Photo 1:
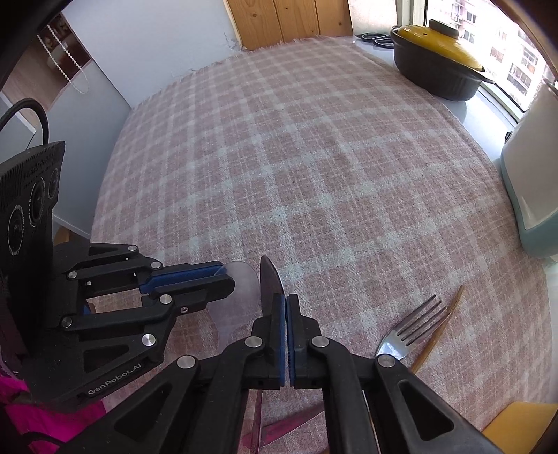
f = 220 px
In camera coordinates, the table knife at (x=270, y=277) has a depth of 133 millimetres.
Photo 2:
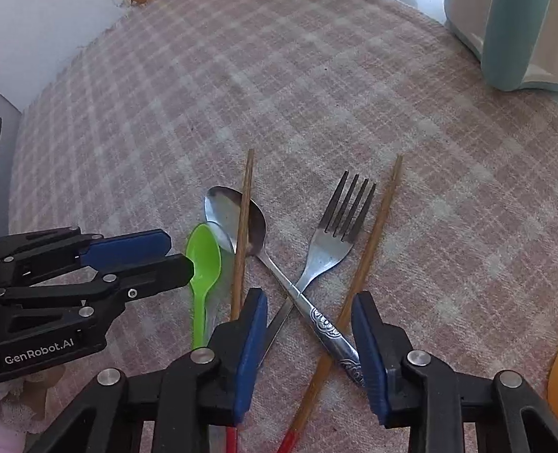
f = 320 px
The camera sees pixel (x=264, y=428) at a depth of 154 millimetres.
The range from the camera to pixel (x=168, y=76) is 293 millimetres.
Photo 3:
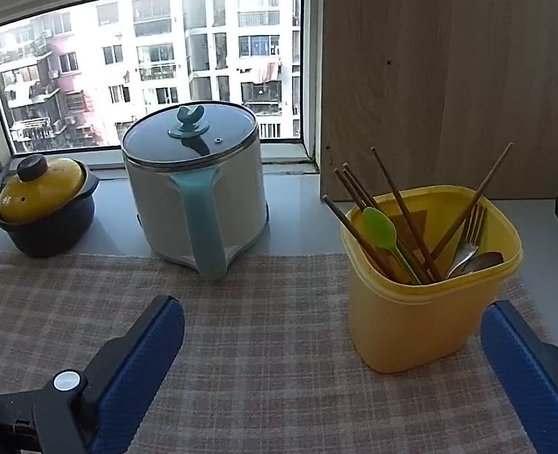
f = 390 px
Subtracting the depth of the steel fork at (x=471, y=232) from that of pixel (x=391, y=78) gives 133 millimetres.
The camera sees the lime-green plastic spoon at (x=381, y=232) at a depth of 312 millimetres.
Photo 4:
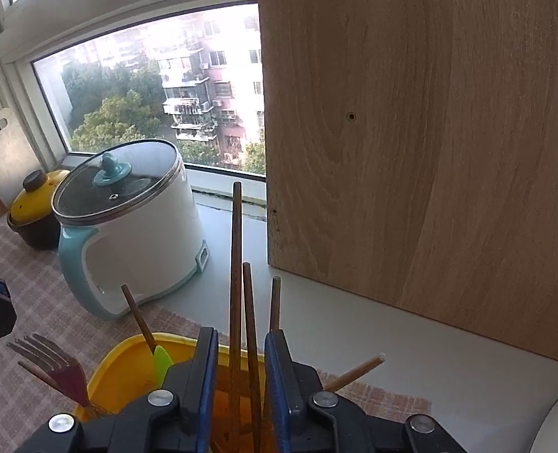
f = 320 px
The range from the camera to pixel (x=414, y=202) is 291 millimetres.
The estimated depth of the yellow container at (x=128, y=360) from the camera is 189 millimetres.
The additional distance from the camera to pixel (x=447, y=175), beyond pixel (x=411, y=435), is 199 millimetres.
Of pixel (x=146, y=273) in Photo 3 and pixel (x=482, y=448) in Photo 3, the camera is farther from pixel (x=146, y=273) in Photo 3.
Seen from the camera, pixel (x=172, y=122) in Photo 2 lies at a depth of 261 millimetres.
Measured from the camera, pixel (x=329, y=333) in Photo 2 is 160 millimetres away.
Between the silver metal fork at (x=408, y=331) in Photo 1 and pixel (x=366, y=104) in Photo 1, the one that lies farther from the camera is pixel (x=366, y=104) in Photo 1.
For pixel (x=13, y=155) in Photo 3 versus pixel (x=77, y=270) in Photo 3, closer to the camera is pixel (x=77, y=270) in Photo 3.
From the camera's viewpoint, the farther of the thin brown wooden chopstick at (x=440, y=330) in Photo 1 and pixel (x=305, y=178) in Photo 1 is pixel (x=305, y=178) in Photo 1.
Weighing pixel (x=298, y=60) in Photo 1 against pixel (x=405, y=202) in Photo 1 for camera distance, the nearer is pixel (x=405, y=202) in Photo 1.
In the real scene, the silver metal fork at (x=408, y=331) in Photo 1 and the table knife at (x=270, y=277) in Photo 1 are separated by 104 millimetres, point to point.
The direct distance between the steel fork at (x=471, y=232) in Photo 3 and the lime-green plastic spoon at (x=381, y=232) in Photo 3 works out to 102 millimetres.
